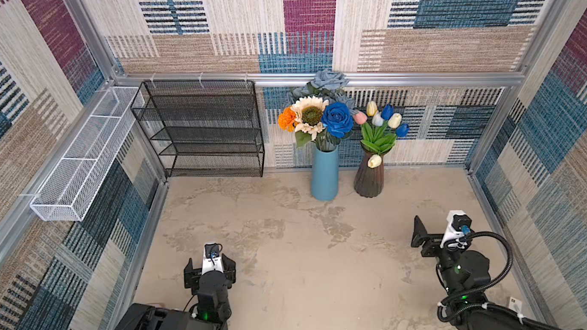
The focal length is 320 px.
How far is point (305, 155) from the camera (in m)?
1.231
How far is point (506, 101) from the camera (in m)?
1.041
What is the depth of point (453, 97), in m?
1.066
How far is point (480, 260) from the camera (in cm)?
66.4
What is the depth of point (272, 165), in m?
1.266
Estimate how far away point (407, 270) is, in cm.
97.6
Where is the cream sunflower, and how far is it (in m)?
(309, 115), 0.780 m
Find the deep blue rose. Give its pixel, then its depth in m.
(339, 118), 0.706 m
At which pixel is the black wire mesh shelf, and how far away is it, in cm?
(204, 129), 113.0 cm
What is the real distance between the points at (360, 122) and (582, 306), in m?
0.736
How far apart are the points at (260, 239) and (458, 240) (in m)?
0.589
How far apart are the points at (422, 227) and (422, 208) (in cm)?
35.7
